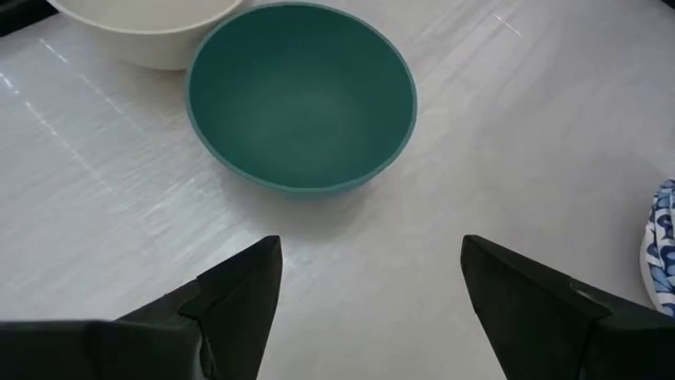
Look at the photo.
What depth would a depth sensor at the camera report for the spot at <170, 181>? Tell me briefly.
The depth is 10.0 inches.
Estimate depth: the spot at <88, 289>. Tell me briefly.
Roughly 8.6 inches from the viewpoint.
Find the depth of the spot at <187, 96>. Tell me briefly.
Around 7.7 inches.
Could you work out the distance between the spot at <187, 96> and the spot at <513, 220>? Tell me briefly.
Around 10.6 inches, point to point.
